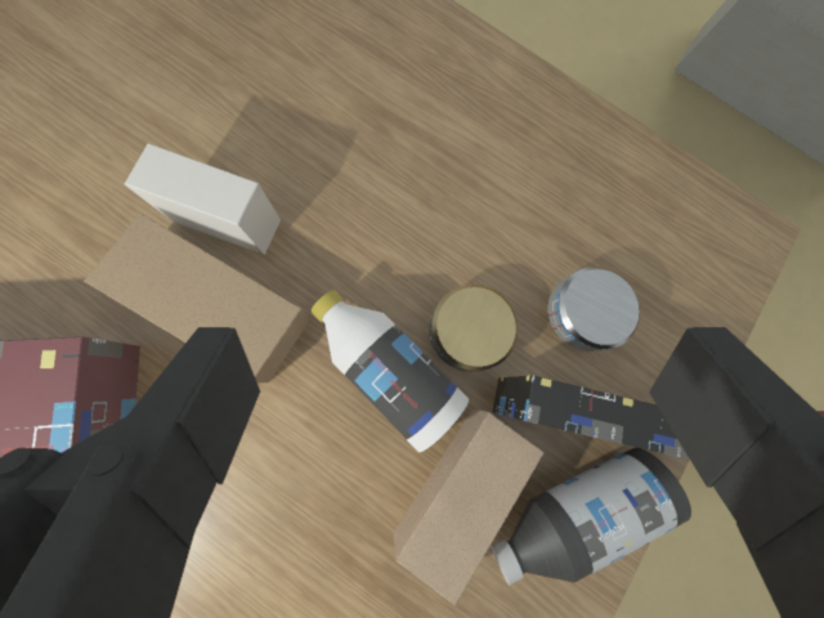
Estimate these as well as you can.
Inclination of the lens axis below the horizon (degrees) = 78
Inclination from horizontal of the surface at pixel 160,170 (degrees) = 0
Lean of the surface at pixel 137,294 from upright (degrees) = 90
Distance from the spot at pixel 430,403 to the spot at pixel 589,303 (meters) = 0.192
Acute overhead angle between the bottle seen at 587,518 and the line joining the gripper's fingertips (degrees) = 23
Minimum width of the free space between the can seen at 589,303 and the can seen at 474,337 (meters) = 0.045
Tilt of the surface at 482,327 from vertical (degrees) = 90
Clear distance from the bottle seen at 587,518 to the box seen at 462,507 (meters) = 0.014
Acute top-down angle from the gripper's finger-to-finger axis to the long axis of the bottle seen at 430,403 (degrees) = 45
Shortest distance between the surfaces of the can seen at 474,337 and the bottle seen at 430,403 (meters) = 0.013
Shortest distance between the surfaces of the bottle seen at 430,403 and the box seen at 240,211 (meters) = 0.088
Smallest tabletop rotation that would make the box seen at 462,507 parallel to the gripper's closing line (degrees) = 55
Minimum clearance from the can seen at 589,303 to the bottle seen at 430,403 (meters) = 0.123
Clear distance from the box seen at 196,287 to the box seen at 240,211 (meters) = 0.013
